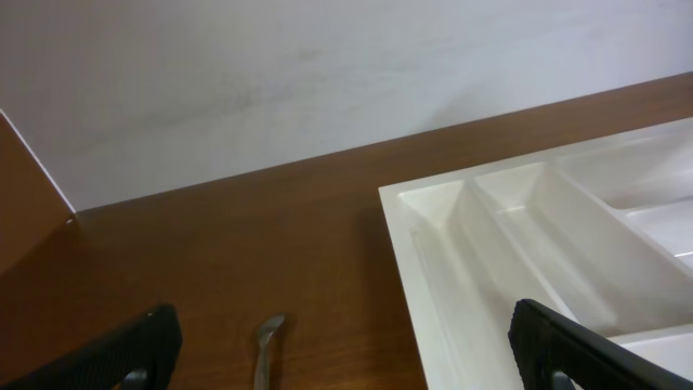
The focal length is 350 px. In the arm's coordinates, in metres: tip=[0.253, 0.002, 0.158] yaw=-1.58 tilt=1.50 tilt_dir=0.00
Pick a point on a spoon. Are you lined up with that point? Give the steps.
Spoon: at (267, 328)
Where the gripper would land if it went straight down: below the picture
Error right in the picture: about -0.110 m
Error up in the picture: about 0.147 m
Picture right, in the arm's axes = (cos(yaw), sin(yaw)) = (cos(-1.58), sin(-1.58)) = (-0.009, -1.000)
Picture up, in the arm's axes = (-sin(yaw), cos(yaw)) = (1.000, -0.009)
Move = error right * picture right + error up * picture up = -0.110 * (-0.009, -1.000) + 0.147 * (1.000, -0.009) = (0.148, 0.109) m
New position = tip + move = (0.253, 0.002) + (0.148, 0.109) = (0.401, 0.111) m
Distance to move = sqrt(0.148^2 + 0.109^2) = 0.184 m
Lined up (within 0.02 m)? 0.184 >= 0.02, so no
